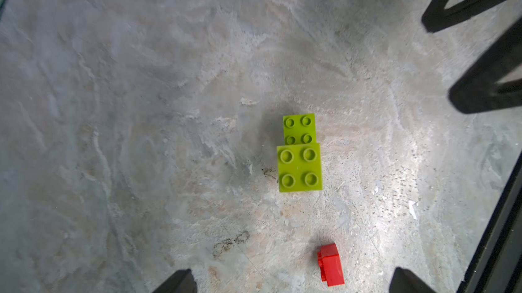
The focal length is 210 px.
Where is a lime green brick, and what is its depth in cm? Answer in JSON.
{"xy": [299, 158], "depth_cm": 16.3}
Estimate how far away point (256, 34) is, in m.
0.266
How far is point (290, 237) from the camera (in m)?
0.266
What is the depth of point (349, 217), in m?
0.259
